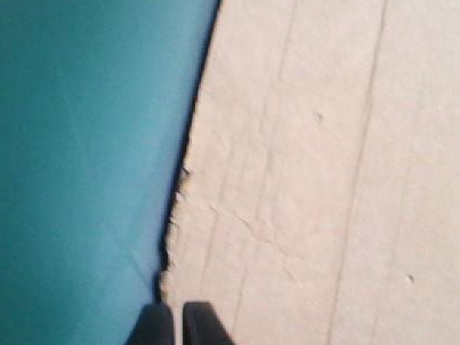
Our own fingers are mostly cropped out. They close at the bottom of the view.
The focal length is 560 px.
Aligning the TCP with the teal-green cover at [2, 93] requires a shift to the left.
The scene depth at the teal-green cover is 292 millimetres.
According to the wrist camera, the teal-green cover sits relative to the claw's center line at 18 millimetres up.
